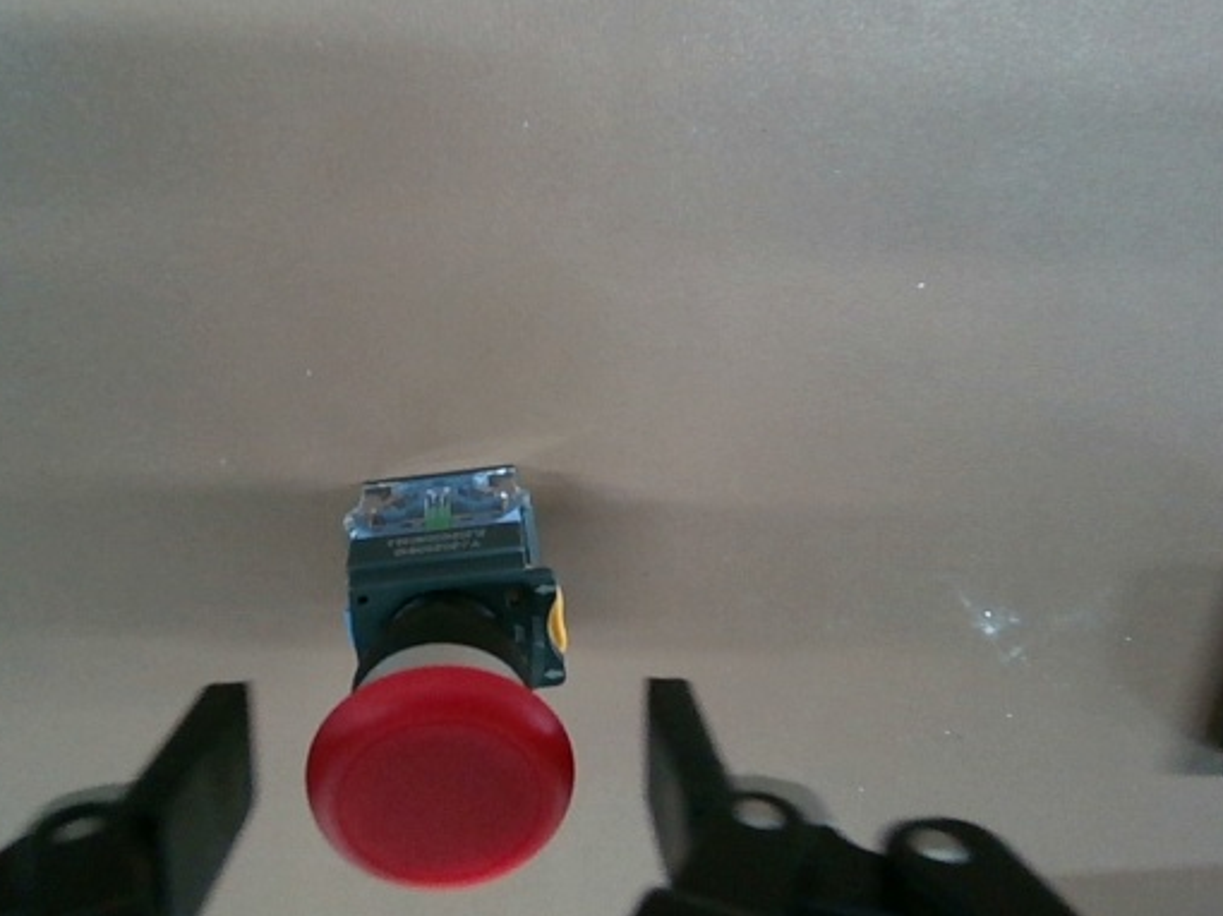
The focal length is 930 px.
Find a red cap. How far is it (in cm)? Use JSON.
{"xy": [440, 778], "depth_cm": 12.9}
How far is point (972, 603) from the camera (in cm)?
21.6
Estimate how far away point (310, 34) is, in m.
0.165
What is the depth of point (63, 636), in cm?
20.4
